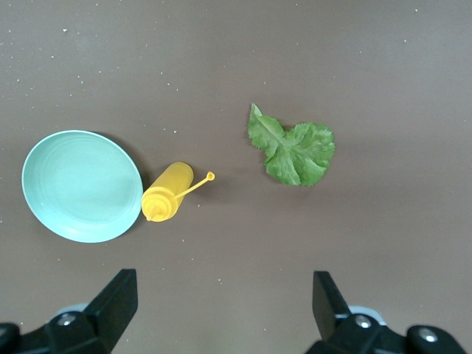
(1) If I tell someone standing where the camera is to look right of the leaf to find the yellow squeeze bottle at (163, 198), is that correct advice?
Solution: no
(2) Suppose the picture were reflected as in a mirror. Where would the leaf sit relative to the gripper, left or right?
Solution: left
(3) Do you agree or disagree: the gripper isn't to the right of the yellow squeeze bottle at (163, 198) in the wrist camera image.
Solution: disagree
